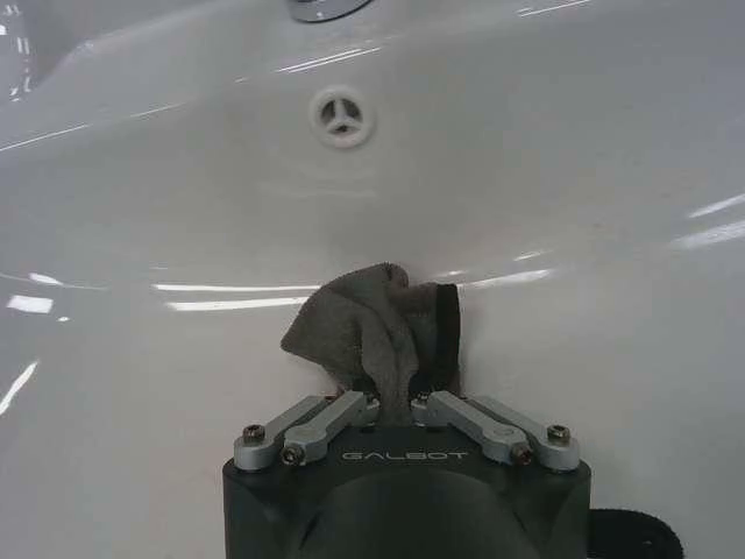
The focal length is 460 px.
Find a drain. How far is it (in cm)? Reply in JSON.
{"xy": [342, 121], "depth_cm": 19.1}
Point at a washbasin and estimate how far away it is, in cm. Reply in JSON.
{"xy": [211, 157], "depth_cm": 21.3}
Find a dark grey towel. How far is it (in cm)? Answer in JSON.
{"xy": [384, 337], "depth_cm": 18.7}
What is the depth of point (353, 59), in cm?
17.9
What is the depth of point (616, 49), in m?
0.163
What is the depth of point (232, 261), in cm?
25.0
